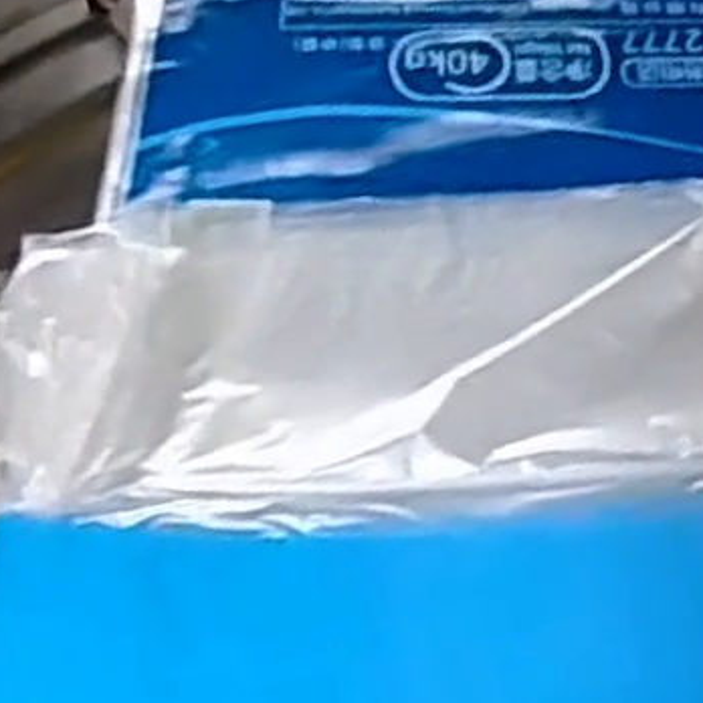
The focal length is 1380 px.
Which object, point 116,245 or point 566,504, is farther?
point 116,245

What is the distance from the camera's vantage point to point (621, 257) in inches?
31.09

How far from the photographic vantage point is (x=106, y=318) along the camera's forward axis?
2.518 feet

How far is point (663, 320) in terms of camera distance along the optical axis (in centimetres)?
77.0

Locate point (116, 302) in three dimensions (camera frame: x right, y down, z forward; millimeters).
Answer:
(-131, -28, 773)

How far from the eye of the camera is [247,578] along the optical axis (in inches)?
27.14

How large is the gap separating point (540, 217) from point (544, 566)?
0.236 meters

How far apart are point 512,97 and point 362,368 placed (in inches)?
9.17

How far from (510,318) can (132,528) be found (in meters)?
0.239

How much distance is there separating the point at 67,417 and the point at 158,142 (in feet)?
0.734

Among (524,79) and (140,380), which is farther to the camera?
(524,79)

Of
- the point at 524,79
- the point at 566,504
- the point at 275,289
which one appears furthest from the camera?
the point at 524,79

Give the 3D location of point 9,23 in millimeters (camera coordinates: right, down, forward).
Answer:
(-526, -505, 2141)

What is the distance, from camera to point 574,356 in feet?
2.492

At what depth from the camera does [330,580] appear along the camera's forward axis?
687mm

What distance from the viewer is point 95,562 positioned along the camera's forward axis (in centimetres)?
68.6

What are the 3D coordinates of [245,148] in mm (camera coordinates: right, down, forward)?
(-67, -129, 877)

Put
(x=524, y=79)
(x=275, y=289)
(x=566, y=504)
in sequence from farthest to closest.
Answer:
(x=524, y=79) → (x=275, y=289) → (x=566, y=504)

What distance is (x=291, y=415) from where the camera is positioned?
750 mm

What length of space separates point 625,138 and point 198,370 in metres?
0.312

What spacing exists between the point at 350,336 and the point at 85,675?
23.7cm

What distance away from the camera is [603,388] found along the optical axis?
2.471ft

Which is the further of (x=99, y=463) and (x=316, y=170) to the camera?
(x=316, y=170)
